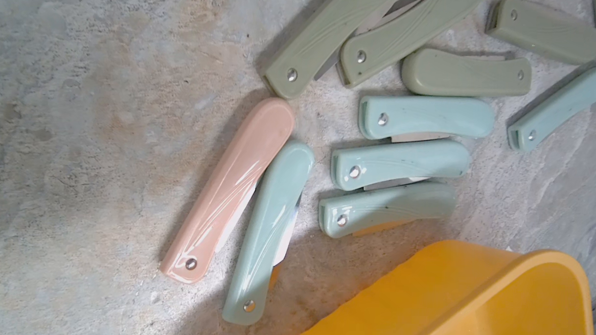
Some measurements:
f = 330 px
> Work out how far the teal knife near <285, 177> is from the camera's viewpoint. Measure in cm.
Around 16.7 cm
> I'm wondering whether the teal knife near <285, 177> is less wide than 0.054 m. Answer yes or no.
Yes
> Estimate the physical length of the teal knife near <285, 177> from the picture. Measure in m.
Around 0.094 m
